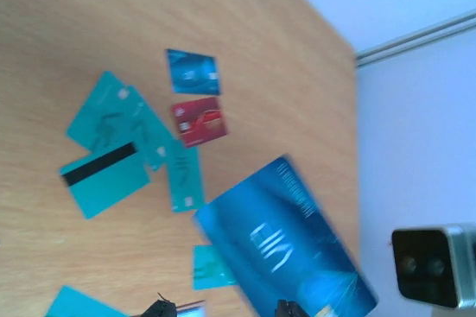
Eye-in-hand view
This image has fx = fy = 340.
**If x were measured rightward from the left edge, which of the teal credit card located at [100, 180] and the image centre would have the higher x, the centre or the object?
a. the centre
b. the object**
a. the centre

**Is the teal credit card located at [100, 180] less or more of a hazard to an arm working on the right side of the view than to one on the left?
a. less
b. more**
a. less

